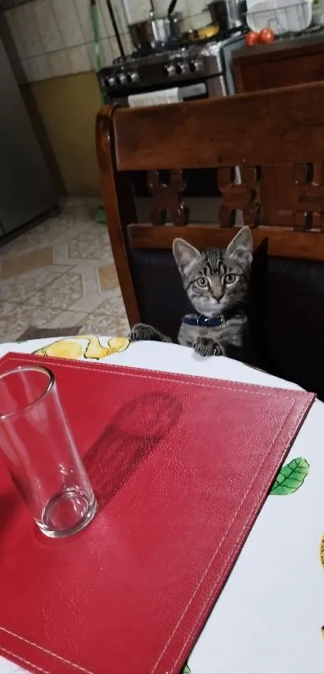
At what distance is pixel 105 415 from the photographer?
0.68 m

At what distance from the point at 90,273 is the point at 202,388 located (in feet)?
7.12

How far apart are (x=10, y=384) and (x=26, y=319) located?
192cm

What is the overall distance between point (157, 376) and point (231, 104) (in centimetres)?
43

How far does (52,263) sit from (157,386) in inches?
96.2

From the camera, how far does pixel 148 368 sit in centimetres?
75

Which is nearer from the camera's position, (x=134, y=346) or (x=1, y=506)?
(x=1, y=506)

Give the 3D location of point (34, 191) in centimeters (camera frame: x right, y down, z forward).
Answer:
(-85, -98, 362)

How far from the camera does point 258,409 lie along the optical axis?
62 cm

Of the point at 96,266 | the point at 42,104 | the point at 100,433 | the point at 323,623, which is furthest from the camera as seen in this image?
the point at 42,104

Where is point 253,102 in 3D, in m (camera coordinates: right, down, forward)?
(0.13, -0.34, 0.79)

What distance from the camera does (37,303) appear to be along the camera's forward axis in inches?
103

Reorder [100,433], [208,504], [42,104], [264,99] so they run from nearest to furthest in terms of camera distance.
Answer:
[208,504]
[100,433]
[264,99]
[42,104]

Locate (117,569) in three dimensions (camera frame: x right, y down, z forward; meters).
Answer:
(-0.04, 0.21, 0.48)

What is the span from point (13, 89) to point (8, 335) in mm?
1841

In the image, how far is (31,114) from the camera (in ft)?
12.1

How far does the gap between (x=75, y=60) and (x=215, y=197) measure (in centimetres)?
144

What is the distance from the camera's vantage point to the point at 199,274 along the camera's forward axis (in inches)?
39.6

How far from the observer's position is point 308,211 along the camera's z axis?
2.70 feet

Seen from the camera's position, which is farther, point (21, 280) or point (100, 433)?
point (21, 280)

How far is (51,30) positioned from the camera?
322cm

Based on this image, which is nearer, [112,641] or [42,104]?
[112,641]

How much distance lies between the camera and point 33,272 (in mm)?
2982
